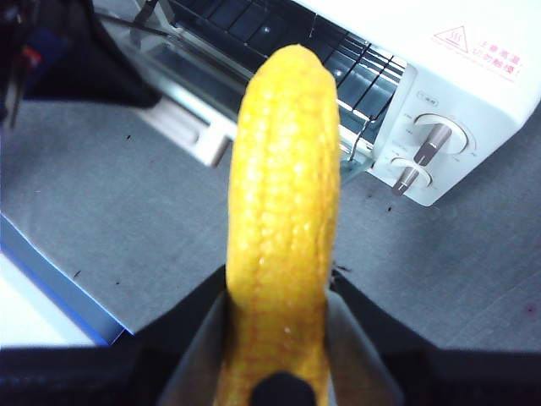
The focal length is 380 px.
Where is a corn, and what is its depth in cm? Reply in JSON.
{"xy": [284, 182], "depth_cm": 9.9}
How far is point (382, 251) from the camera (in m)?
0.385
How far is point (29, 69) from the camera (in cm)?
20.3
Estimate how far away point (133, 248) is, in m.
0.404
